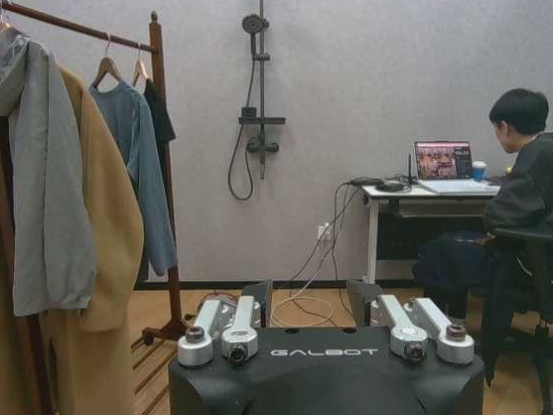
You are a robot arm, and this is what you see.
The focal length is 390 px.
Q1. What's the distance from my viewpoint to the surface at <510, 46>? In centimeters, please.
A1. 229.1

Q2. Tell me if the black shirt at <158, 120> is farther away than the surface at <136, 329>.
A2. no

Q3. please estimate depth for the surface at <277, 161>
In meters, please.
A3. 2.453

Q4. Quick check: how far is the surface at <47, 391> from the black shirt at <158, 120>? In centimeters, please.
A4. 93.9

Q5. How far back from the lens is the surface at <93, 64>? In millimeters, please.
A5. 2334

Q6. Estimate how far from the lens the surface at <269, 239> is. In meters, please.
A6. 2.560

